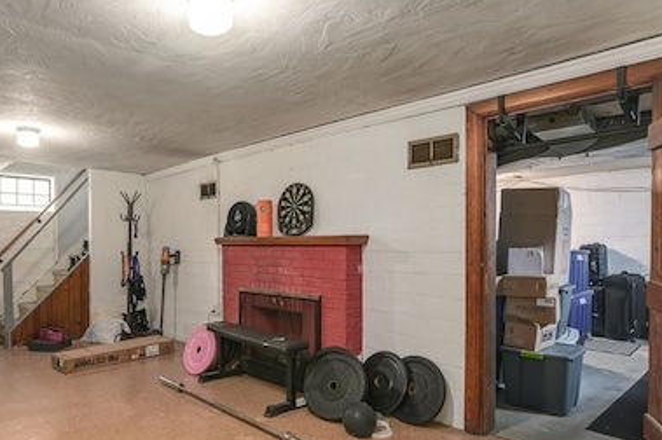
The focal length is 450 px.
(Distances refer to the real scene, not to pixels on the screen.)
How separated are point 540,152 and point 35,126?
451cm

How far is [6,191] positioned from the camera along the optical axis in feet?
19.9

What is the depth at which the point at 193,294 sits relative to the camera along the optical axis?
572 cm

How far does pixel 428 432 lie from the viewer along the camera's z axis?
11.0 ft

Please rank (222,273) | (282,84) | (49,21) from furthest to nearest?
(222,273), (282,84), (49,21)

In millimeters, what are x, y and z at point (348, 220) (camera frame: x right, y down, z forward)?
(109, 18, 4141)

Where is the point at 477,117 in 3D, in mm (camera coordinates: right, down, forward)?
(966, -698, 3449)

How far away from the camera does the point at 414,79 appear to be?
3.22 meters

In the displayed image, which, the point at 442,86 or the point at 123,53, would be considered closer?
the point at 123,53

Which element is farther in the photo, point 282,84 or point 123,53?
point 282,84

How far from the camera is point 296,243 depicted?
421cm

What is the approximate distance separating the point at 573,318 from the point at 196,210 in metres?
5.18

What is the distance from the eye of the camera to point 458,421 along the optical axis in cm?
345

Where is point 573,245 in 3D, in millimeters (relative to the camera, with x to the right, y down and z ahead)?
(3915, 464, 8478)

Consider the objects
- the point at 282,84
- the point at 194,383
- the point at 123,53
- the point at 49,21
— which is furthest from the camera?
the point at 194,383

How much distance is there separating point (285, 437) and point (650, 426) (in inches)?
79.2

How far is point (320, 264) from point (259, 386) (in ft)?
4.27

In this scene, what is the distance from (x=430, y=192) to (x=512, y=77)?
0.92m

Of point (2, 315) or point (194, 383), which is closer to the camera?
point (194, 383)

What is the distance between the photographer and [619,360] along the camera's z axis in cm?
609

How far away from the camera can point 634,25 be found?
263 cm

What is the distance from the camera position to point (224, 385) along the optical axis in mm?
4099

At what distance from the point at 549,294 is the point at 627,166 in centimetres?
372
